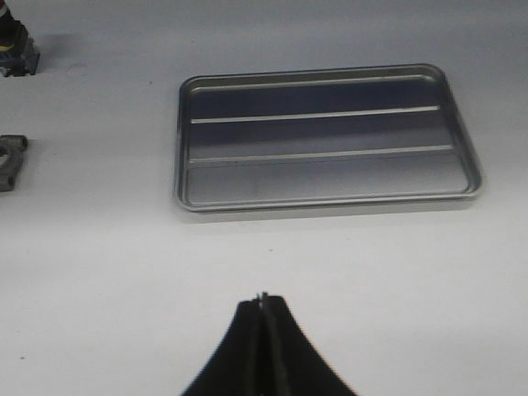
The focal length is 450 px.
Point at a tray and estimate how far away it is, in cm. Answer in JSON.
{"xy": [369, 135], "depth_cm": 37.7}
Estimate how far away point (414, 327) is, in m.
0.291
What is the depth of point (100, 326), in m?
0.301
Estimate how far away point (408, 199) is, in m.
0.341
